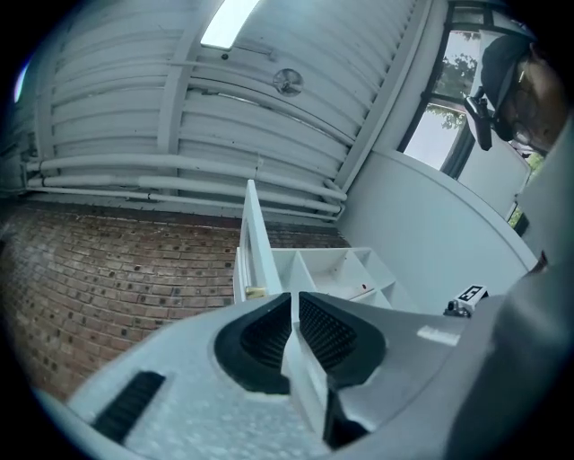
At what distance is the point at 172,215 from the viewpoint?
0.898 m

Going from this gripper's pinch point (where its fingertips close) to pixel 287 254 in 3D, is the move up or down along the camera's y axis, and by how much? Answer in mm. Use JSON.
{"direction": "down", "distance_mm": 75}

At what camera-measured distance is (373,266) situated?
37.13 inches

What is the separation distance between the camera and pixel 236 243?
37.18 inches

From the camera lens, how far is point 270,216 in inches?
51.97

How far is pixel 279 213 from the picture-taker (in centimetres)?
128.3

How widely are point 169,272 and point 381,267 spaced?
4.546ft

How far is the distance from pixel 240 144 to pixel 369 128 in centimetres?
139.5

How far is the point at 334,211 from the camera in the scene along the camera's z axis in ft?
4.783

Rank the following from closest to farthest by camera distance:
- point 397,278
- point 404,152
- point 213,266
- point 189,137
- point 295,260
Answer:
point 295,260, point 213,266, point 189,137, point 397,278, point 404,152

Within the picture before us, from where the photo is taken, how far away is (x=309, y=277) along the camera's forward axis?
55.1 cm

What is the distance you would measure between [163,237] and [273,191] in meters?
0.910

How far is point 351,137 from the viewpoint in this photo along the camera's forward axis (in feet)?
4.413

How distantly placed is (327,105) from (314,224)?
1.304m

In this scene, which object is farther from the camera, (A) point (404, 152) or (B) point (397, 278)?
(A) point (404, 152)

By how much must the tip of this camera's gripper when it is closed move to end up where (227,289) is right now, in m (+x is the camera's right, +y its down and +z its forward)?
(-0.345, 0.276, 0.542)

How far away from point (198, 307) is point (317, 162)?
65.39 inches

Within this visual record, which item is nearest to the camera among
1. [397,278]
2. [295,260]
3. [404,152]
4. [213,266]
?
[295,260]

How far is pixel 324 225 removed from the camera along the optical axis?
66.81 inches

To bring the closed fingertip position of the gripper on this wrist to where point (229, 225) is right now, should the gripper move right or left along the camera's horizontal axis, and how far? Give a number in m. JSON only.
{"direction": "left", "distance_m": 0.511}

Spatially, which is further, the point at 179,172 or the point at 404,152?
the point at 404,152

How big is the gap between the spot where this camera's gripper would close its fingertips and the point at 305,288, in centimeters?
50.3

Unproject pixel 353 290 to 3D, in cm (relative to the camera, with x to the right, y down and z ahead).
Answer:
(31.6, 30.9, 60.2)

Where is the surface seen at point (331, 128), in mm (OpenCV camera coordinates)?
(436, -1062, 1209)

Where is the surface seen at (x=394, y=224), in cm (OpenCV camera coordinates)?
(98.9, -4.0, 110.4)

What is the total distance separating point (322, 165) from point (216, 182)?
3.851 feet

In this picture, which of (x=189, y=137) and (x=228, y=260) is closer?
(x=228, y=260)
